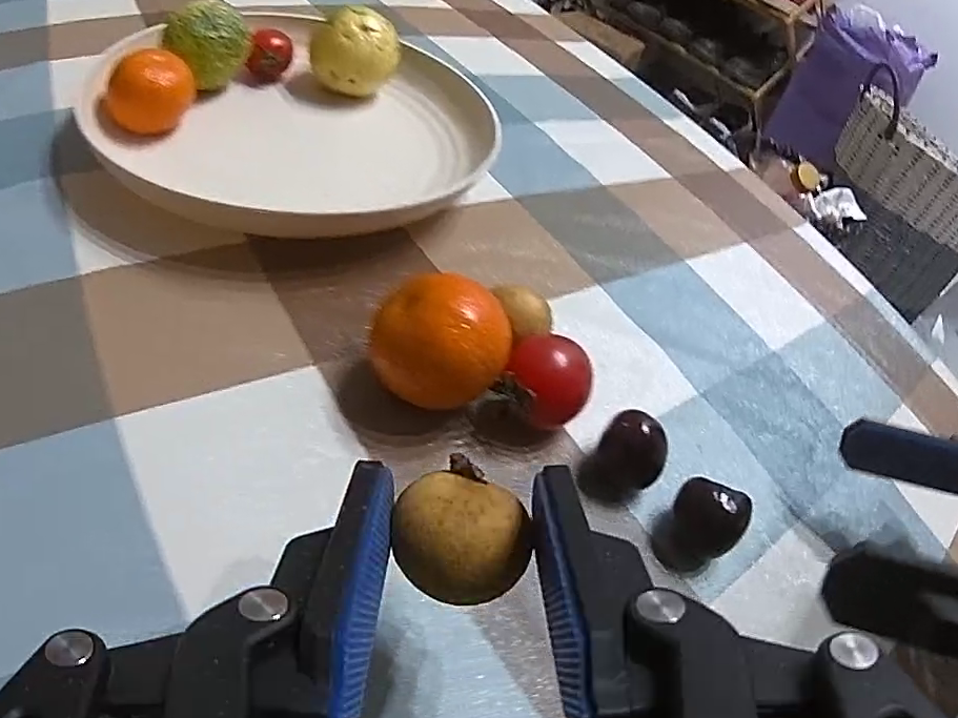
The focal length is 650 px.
### The small yellow-brown fruit at (464, 541) is how far from the camera (millimetres)? No need to be exact. Answer in a sentence.
That's 108 millimeters.

### What's the minimum gripper opening that fits around the small yellow-brown fruit at (464, 541) (millimetres)? No need to be exact. Tell me briefly.
About 27 millimeters.

### Say the depth of the cream plate at (290, 176). (Unit: millimetres) No need to be exact. Tell me briefly.
270 millimeters.

